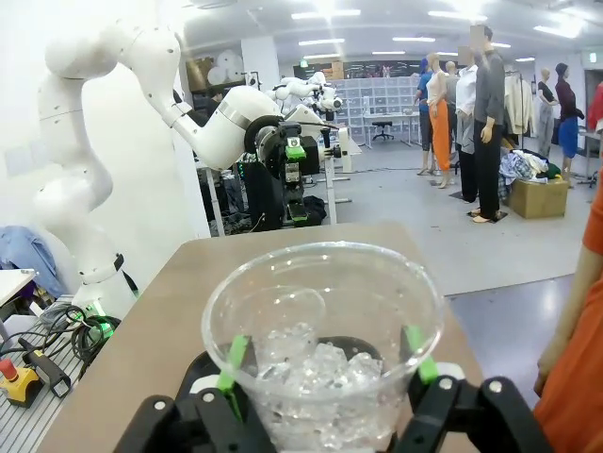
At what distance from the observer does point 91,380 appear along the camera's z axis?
43.4cm

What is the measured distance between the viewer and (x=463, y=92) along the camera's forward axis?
9.411 ft

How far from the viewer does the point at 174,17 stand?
3671mm

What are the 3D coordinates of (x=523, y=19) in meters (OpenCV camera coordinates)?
(3.334, -3.186, 3.461)

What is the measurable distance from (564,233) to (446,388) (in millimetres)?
3192

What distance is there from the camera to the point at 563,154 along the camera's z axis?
331.9 centimetres

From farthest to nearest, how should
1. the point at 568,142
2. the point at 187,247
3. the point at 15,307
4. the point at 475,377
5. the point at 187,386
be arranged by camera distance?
the point at 568,142 > the point at 15,307 > the point at 187,247 > the point at 187,386 > the point at 475,377

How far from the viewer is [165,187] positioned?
176.8cm

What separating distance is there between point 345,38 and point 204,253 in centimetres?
530.7

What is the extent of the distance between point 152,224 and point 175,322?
1439 millimetres

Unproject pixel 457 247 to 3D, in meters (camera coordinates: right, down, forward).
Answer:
(1.261, 0.079, 2.476)

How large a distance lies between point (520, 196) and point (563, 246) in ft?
2.547

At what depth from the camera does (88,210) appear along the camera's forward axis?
67.4 cm

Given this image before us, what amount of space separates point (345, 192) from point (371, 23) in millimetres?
2868

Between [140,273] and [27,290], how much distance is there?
87.8cm

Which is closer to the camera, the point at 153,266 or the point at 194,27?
the point at 153,266

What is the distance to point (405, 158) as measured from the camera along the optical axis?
17.252ft

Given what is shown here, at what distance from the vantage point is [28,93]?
1.564 meters

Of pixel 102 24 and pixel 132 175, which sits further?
pixel 132 175

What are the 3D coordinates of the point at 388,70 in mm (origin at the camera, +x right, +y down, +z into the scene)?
(1541, -2760, 5089)

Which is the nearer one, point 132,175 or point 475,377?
point 475,377

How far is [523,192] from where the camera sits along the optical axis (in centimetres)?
270.7

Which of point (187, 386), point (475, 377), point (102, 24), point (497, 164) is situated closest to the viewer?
point (475, 377)
